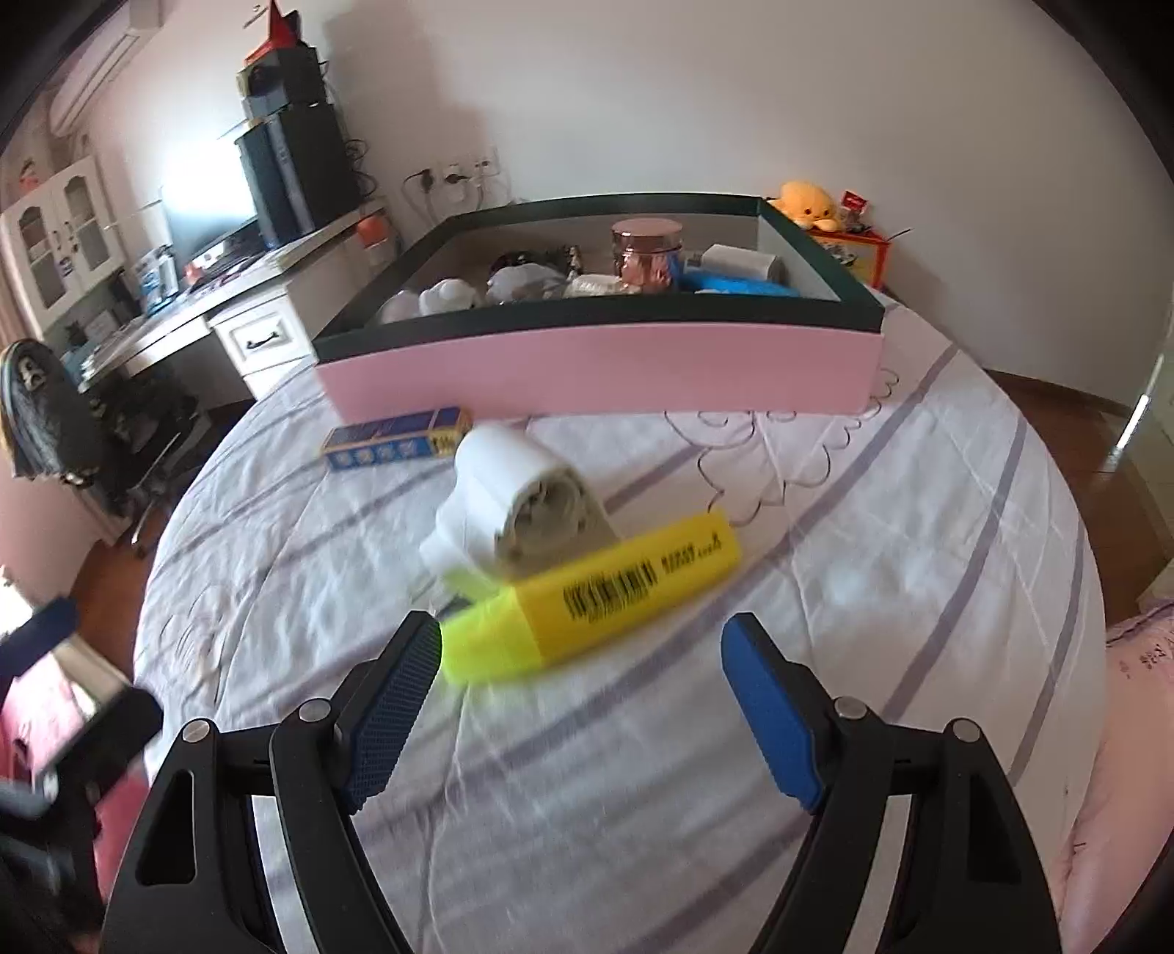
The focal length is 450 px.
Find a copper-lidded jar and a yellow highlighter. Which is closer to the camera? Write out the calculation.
Copper-lidded jar: at (646, 246), depth ≈ 24.1 cm
Yellow highlighter: at (556, 614), depth ≈ 13.0 cm
Depths: 13.0 < 24.1
Closer to the camera: yellow highlighter
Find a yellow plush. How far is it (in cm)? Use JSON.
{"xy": [805, 203], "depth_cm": 83.0}
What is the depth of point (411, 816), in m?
0.102
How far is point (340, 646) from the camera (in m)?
0.142
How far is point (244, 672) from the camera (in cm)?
13.6
